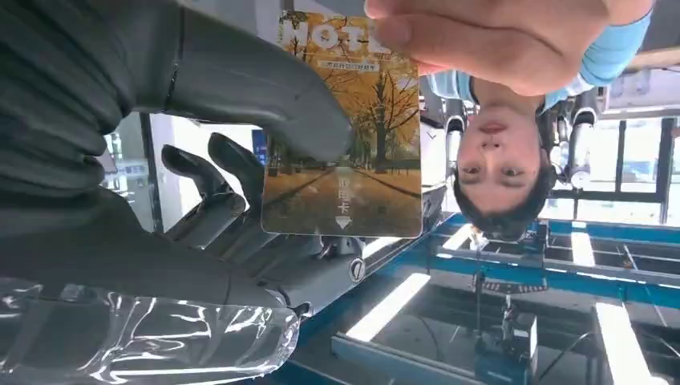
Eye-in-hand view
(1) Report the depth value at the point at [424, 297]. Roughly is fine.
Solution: 3.14 meters.
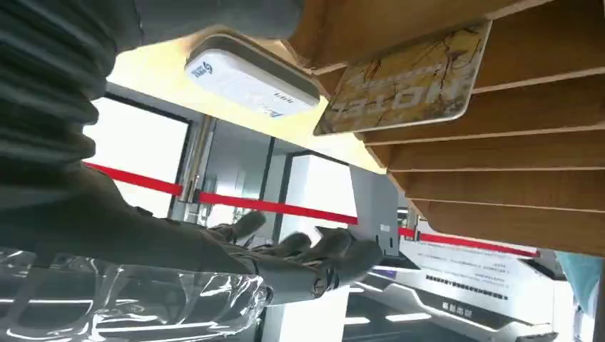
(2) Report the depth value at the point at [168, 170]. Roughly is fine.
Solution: 3.34 meters.
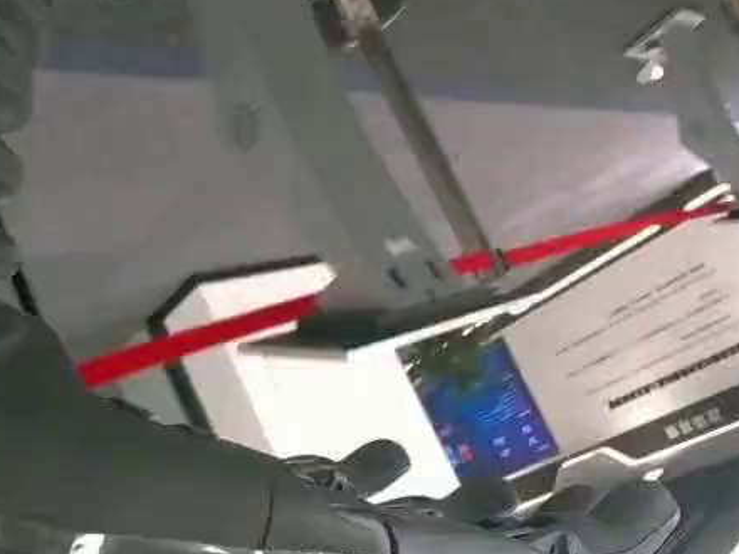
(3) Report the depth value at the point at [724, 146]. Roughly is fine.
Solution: 2.92 meters.
